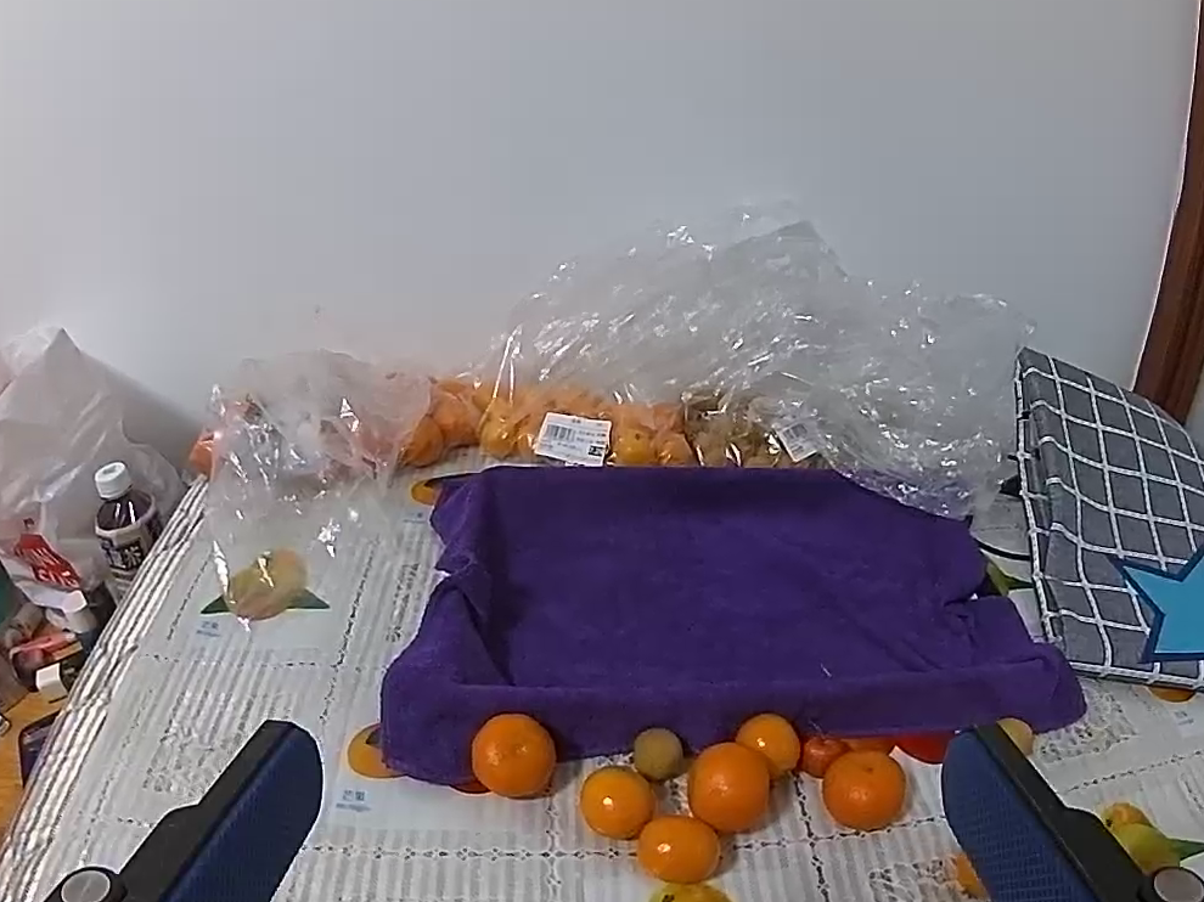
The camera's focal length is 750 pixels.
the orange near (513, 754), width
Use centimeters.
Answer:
4
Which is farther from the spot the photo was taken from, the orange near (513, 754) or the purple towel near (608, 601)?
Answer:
purple towel
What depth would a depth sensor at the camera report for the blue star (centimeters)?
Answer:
43
